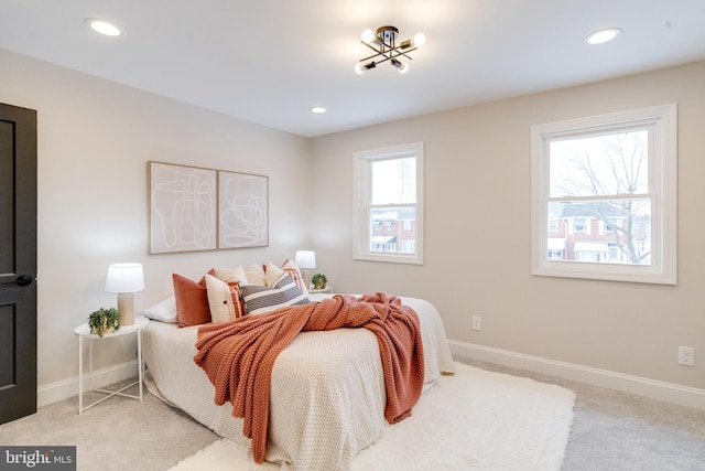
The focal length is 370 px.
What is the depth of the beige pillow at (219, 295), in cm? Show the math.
Endpoints: (207, 273), (215, 323)
Actual span ≈ 38.5 cm
Apparent span = sqrt((215 - 207)^2 + (323 - 273)^2) = 51 px
Depth = focal length * actual span / apparent span = 370 * 38.5 / 51 = 279.3 cm
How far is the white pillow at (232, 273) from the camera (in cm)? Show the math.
Endpoints: (216, 276), (245, 274)
Actual span ≈ 25.1 cm
Apparent span = sqrt((245 - 216)^2 + (276 - 274)^2) = 29 px
Depth = focal length * actual span / apparent span = 370 * 25.1 / 29 = 320.2 cm
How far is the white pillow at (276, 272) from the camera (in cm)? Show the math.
Endpoints: (269, 261), (269, 286)
Actual span ≈ 21.8 cm
Apparent span = 286 - 261 = 25 px
Depth = focal length * actual span / apparent span = 370 * 21.8 / 25 = 322.6 cm
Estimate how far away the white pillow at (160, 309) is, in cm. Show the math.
Endpoints: (143, 311), (177, 311)
Actual span ≈ 27.1 cm
Apparent span = 177 - 143 = 34 px
Depth = focal length * actual span / apparent span = 370 * 27.1 / 34 = 294.9 cm
